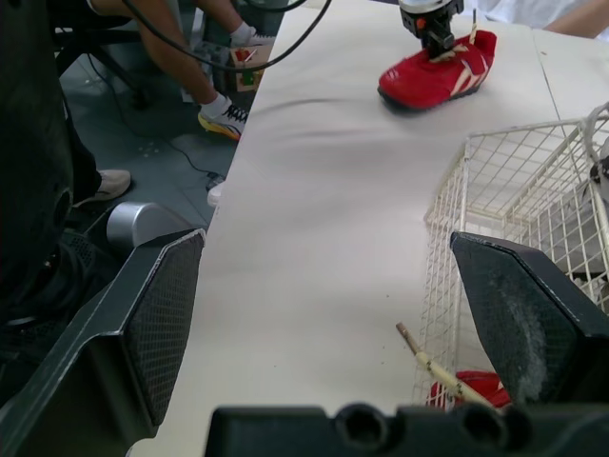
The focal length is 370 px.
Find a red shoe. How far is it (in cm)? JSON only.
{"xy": [420, 83], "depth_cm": 41.5}
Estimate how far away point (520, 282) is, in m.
0.072
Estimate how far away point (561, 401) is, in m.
0.062
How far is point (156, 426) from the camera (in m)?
0.070
